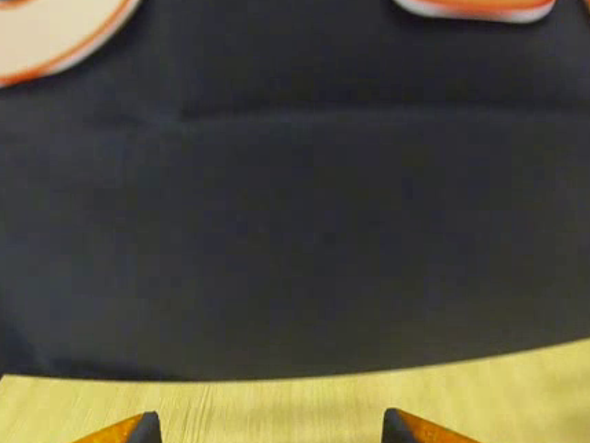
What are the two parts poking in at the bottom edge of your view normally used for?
Gripping and holding things
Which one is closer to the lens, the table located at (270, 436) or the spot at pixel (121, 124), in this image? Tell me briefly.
It's the spot at pixel (121, 124).
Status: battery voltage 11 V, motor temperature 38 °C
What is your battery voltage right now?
11 V
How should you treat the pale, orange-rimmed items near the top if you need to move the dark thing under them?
Lift them off carefully first
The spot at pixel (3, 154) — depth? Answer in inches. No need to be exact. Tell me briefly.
It's 13 in away.
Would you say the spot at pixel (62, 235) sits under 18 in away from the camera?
yes
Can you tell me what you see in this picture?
A wide dark sheet-like item lies across a pale yellow surface, with pale orange-rimmed items at the top and two orange-and-black gripper tips at the bottom.
